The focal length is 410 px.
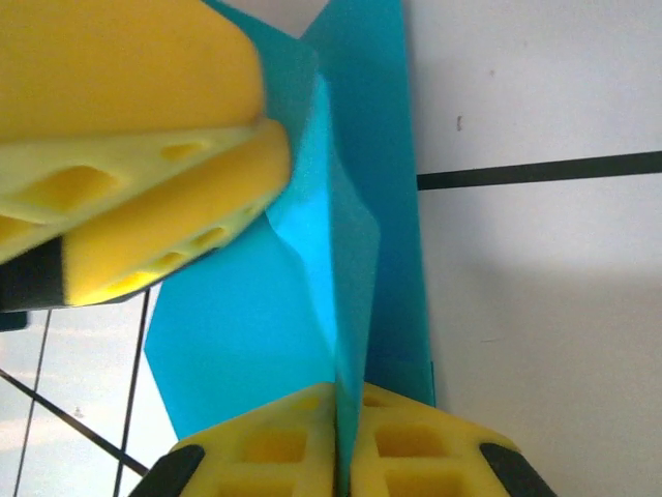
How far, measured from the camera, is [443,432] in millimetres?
67

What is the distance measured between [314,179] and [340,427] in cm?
5.4

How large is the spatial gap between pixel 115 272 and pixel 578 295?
0.092 metres

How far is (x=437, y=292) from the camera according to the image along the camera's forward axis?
0.092m

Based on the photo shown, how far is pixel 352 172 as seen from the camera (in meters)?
0.107

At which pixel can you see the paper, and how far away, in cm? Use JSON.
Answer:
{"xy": [259, 331], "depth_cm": 12.1}

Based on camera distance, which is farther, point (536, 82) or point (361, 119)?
point (361, 119)

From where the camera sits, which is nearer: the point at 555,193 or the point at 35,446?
the point at 555,193

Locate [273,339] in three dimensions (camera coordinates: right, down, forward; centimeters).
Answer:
(-1.6, 2.5, 11.7)

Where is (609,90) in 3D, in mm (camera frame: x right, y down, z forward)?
(53, -31, 77)

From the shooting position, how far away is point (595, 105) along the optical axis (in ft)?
0.256

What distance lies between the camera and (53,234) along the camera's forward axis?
6.2cm

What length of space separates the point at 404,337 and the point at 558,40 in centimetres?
7.0

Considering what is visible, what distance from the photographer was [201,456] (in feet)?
0.203

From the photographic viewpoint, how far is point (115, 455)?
0.530 ft

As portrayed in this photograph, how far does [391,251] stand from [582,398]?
47 mm

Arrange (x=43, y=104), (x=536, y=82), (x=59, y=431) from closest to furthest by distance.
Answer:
1. (x=43, y=104)
2. (x=536, y=82)
3. (x=59, y=431)

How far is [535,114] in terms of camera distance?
0.085 m
